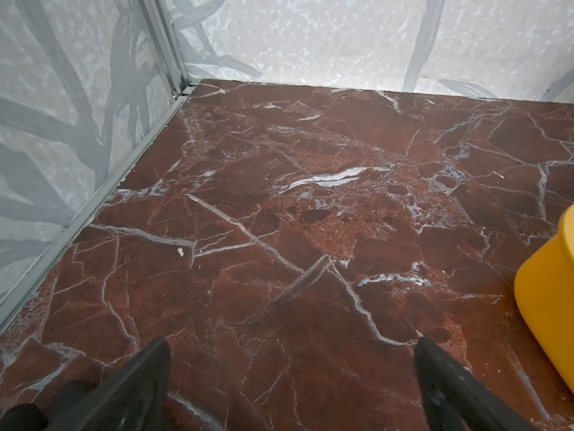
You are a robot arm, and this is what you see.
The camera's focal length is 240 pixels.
Q: Where along the depth axis is the spot at pixel [489, 167], counting from the camera, in cm? Reply in plain English.
A: That's 25.4 cm.
Q: Can you tell me which is farther away, the spot at pixel [184, 49] or the spot at pixel [517, 352]? Reply in plain English.
A: That's the spot at pixel [184, 49].
Q: The spot at pixel [549, 378] closer than 7 cm to the lens? (yes/no)
A: no
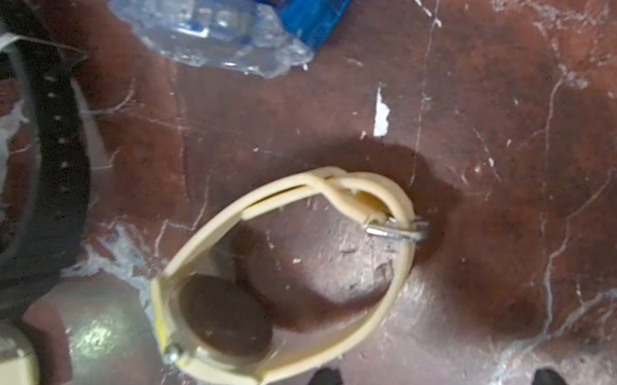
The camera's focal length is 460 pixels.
Q: Where along the depth axis is the spot at pixel [478, 3], counting from the camera, in cm? Reply in plain English.
A: That's 11.2 cm.
Q: Can you tell me which is farther away, the spot at pixel [514, 137] or the spot at pixel [276, 150]? Reply in plain English.
A: That's the spot at pixel [276, 150].
Q: The spot at pixel [609, 66] closer than 6 cm to the lens? (yes/no)
A: no
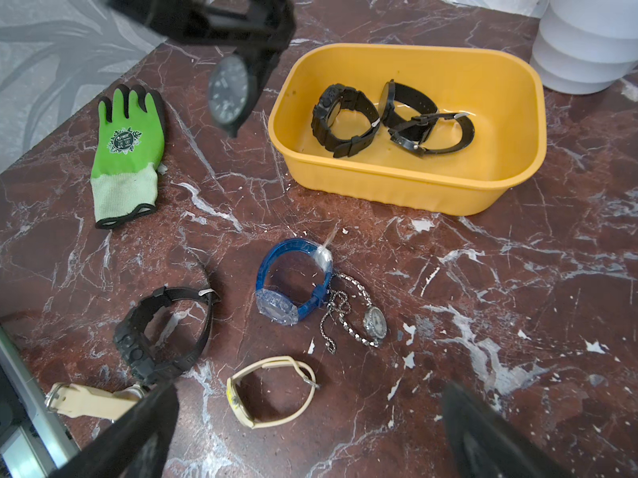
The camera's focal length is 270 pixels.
Q: Where along the depth axis is the spot at pixel [91, 46], counting from the camera, in cm? Reply in plain English.
A: That's 47.0 cm.
Q: Can you tell me which is farther away, the spot at pixel [131, 432] or the spot at pixel [423, 450]? Reply in plain English.
A: That's the spot at pixel [423, 450].
Q: The spot at pixel [217, 245] closer than 10 cm to the lens? (yes/no)
A: no
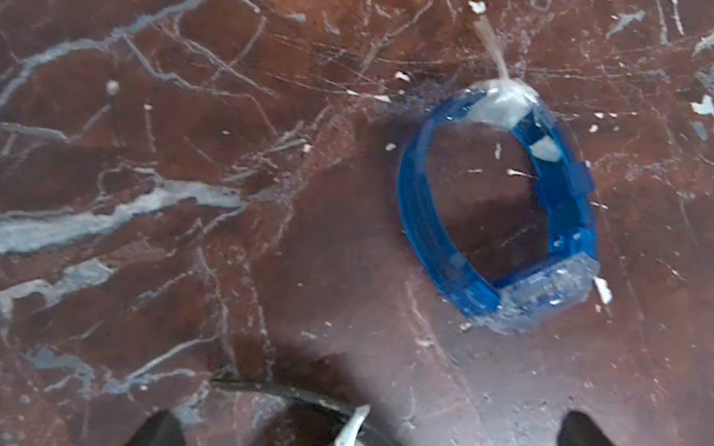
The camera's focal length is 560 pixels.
Q: Where along the depth axis is the spot at pixel [605, 390], counting from the camera, in cm? Reply in plain English.
A: That's 22.0 cm.
Q: The spot at pixel [661, 212] closer than 10 cm to the lens? (yes/no)
A: no
